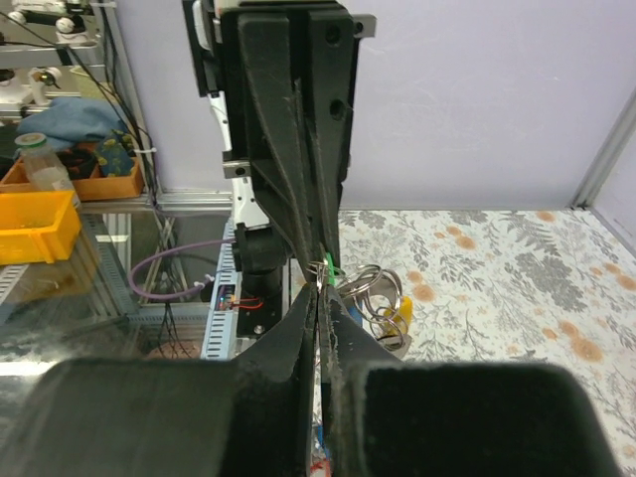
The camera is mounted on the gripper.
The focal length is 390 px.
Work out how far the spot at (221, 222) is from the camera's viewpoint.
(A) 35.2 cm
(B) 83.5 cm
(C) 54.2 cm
B
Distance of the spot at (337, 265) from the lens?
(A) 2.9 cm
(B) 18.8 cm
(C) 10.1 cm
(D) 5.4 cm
B
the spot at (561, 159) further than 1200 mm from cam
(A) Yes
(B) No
B
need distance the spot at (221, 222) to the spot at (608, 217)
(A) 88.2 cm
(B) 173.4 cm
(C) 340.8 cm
A
